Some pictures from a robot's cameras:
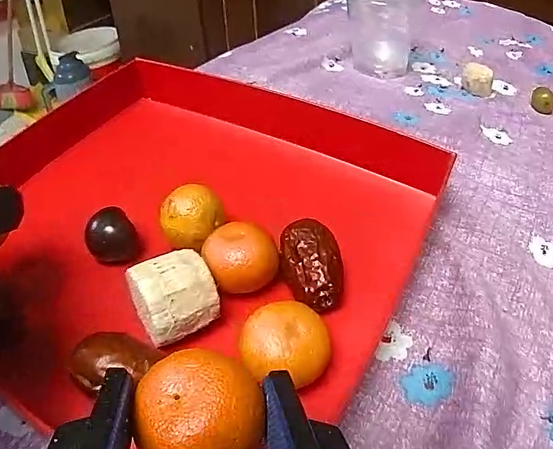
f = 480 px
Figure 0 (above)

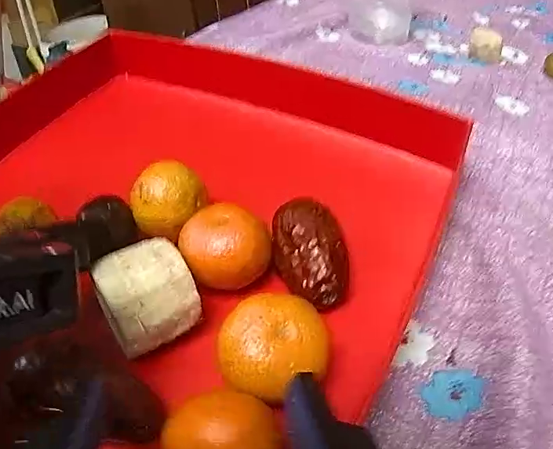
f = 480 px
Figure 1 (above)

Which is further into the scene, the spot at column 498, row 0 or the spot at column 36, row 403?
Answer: The spot at column 498, row 0
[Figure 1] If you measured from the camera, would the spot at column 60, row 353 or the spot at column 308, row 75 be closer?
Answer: The spot at column 60, row 353
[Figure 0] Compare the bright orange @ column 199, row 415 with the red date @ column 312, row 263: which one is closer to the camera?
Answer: The bright orange
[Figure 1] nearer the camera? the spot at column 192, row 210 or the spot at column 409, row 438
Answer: The spot at column 409, row 438
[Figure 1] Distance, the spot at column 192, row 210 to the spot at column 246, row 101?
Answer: 11.6 cm
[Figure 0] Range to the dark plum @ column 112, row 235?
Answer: 22.1 cm
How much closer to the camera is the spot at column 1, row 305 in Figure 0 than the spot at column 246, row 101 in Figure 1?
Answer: 9.8 cm
